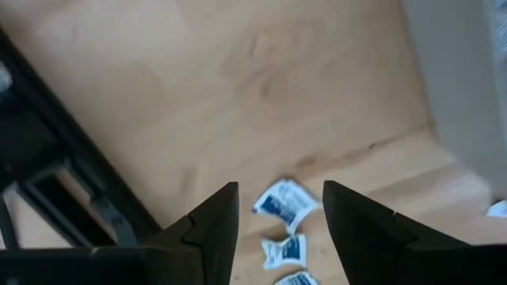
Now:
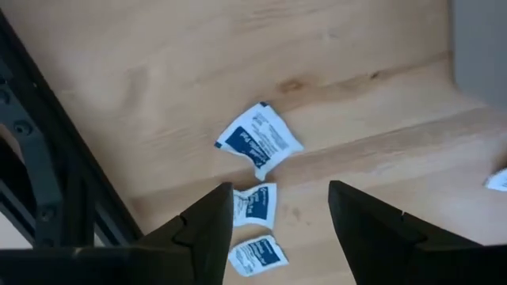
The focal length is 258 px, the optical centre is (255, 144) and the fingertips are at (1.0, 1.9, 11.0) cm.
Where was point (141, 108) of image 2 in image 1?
[193, 192]
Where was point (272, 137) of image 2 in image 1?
[295, 200]
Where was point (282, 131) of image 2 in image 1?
[303, 195]
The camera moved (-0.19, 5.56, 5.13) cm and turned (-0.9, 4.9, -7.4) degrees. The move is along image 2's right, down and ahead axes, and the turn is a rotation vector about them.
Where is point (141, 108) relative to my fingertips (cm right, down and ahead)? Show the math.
Match in image 1: (193, 192)
Lens distortion: small
Without the rotation = (193, 192) rotated by (0.9, -4.9, 7.4) degrees = (164, 179)
Parallax in y = 179 − 108 = 71 px
Pixels from centre = 179 − 144 = 35 px
Depth = (focal length × move down − pixels from centre × move ahead) / parallax = (258 × 5.56 − 35 × 5.13) / 71 = (1434.48 − 179.55) / 71 = 1254.93 / 71 = 17.7 cm
Right of the camera = (x − centre x) × depth / focal length = (141 − 255) × 17.7 / 258 = -7.8 cm
Down from the camera = (y − centre y) × depth / focal length = (108 − 144) × 17.7 / 258 = -2.5 cm
From the fingertips = (right, down, depth) − fingertips = (-7.8, -2.5, 17.7) − (1.0, 1.9, 11.0) = (-8.8, -4.4, 6.7) cm
Between the fingers? no
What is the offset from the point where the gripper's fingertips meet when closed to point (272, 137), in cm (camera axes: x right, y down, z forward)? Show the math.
Match in image 1: (295, 200)
Lens distortion: small
Without the rotation = (295, 200) rotated by (0.9, -4.9, 7.4) degrees = (265, 199)
Parallax in y = 199 − 137 = 62 px
Pixels from centre = 199 − 144 = 55 px
Depth = (focal length × move down − pixels from centre × move ahead) / parallax = (258 × 5.56 − 55 × 5.13) / 62 = (1434.48 − 282.15) / 62 = 1152.33 / 62 = 18.6 cm
Right of the camera = (x − centre x) × depth / focal length = (272 − 255) × 18.6 / 258 = 1.2 cm
Down from the camera = (y − centre y) × depth / focal length = (137 − 144) × 18.6 / 258 = -0.5 cm
From the fingertips = (right, down, depth) − fingertips = (1.2, -0.5, 18.6) − (1.0, 1.9, 11.0) = (0.2, -2.4, 7.6) cm
Between the fingers? no
